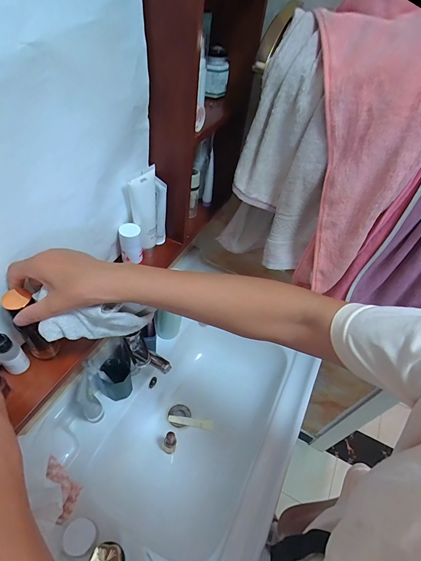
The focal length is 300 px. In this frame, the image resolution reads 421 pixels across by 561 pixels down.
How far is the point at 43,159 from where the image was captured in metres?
0.341

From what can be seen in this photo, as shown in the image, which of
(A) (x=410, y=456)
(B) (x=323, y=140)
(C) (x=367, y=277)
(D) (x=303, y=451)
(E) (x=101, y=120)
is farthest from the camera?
(D) (x=303, y=451)

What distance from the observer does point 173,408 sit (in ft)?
2.564

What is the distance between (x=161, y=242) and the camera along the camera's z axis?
612 mm

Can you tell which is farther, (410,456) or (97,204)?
(97,204)

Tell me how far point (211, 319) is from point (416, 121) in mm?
384

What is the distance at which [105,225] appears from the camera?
48.5 cm

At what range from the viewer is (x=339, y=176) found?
50.0 centimetres

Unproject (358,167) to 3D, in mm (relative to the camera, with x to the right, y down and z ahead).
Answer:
(220, -165, 481)

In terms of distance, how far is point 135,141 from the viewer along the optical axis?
18.51 inches

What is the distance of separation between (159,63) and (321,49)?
0.732 feet

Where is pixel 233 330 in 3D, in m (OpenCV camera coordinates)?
(0.028, 0.063, 0.370)

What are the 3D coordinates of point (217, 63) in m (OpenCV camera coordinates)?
(0.010, -0.380, 0.576)

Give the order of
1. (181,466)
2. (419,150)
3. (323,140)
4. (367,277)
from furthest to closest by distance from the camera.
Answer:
(181,466) > (367,277) > (323,140) > (419,150)

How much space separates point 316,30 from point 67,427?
0.788m

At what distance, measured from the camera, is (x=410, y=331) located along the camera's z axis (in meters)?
0.268

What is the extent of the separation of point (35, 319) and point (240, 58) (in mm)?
551

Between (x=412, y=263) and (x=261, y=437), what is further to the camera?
(x=261, y=437)

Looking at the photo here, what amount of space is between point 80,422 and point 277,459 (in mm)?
495

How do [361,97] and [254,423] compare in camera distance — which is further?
[254,423]

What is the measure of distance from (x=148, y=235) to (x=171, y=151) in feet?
0.466

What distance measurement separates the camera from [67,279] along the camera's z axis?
317 millimetres

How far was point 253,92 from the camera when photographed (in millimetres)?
587
